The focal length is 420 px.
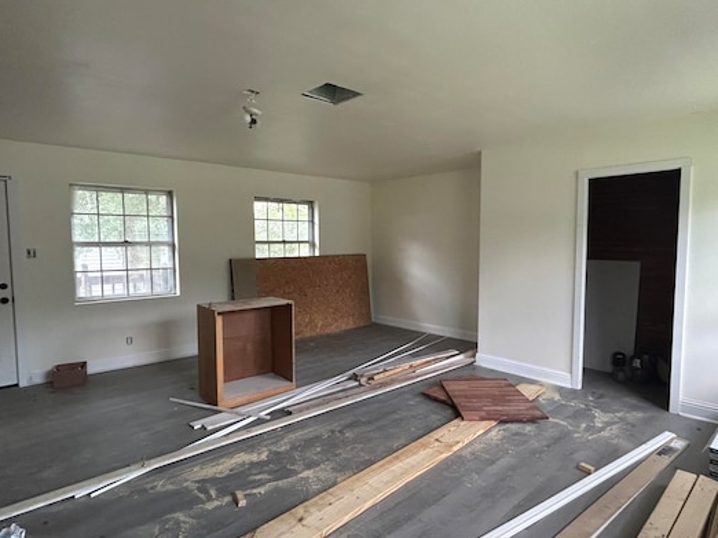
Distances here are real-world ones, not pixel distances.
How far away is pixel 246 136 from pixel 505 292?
3253 mm

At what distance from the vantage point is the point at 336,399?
3970 millimetres

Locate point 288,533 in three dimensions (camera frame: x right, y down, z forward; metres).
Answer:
(-0.36, 1.34, 2.16)

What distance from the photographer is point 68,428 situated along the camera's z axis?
3.49 meters

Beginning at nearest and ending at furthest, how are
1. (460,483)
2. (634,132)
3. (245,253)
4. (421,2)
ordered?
(421,2)
(460,483)
(634,132)
(245,253)

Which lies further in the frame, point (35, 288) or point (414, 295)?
point (414, 295)

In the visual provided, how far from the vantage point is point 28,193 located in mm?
4508

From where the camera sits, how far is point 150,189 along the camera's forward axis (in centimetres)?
531

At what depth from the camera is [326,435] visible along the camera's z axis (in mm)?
3316

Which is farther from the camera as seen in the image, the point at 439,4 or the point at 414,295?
the point at 414,295

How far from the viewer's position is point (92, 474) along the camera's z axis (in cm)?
280

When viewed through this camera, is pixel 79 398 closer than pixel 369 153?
Yes

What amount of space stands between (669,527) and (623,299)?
3144 millimetres

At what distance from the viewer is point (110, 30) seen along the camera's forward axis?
2142mm

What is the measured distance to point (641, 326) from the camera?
15.3 ft

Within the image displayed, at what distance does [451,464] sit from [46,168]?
497 centimetres

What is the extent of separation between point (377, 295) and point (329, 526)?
5645mm

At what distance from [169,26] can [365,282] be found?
579 cm

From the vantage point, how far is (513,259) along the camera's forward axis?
15.4 ft

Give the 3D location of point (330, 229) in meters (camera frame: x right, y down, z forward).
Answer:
(-0.47, -0.68, 7.24)

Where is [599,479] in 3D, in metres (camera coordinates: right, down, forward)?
(1.49, 1.31, 2.61)

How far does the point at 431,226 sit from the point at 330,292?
6.49 feet

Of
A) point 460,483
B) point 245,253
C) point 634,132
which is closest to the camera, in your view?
point 460,483
